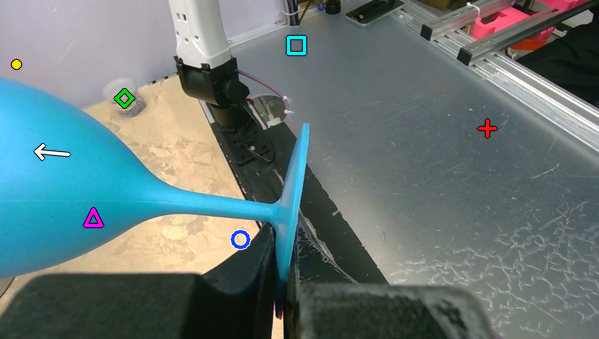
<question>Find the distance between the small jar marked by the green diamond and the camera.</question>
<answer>59.3 cm</answer>
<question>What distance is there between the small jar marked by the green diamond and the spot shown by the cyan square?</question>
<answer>38.6 cm</answer>
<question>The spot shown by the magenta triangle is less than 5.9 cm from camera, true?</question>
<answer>no</answer>
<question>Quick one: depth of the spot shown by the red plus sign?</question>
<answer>51.1 cm</answer>
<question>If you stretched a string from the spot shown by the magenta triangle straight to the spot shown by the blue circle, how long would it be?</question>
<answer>34.5 cm</answer>
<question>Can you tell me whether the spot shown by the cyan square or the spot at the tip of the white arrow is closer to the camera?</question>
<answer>the spot at the tip of the white arrow</answer>
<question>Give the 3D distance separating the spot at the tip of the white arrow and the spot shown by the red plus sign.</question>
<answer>57.9 cm</answer>
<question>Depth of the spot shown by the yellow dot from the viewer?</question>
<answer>58.0 cm</answer>
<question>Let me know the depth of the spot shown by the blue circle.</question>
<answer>44.0 cm</answer>
